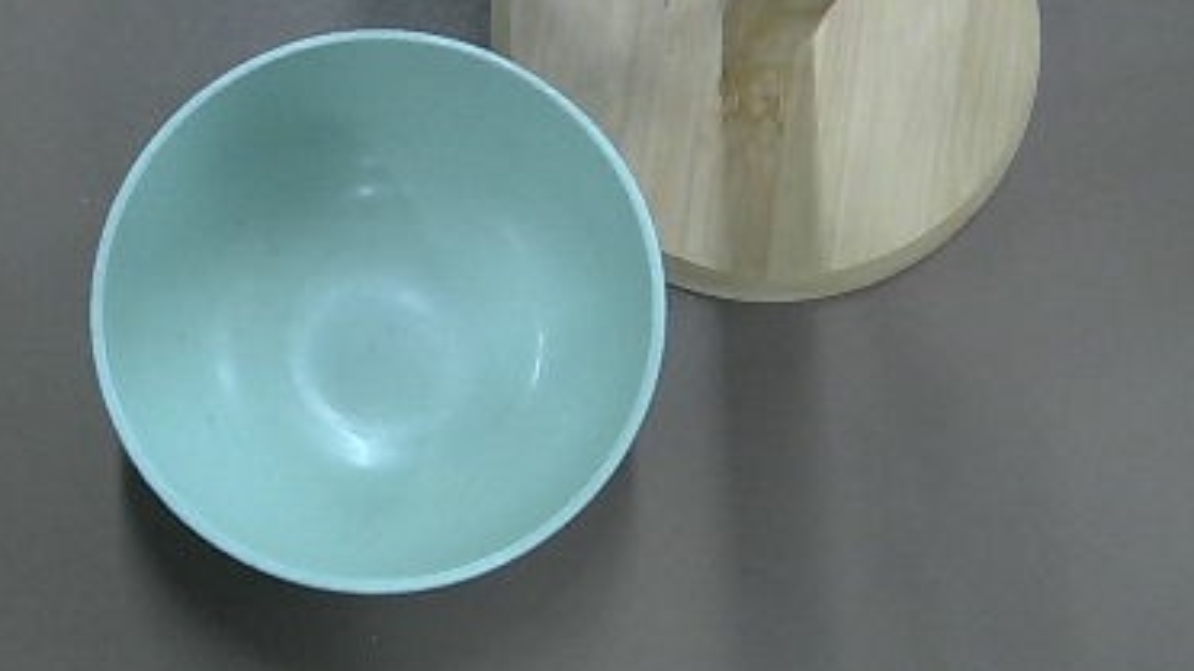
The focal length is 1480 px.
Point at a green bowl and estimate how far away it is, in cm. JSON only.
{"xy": [380, 303], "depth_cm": 39.6}
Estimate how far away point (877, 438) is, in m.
0.396
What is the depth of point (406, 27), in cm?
41.9
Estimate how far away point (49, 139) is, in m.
0.414
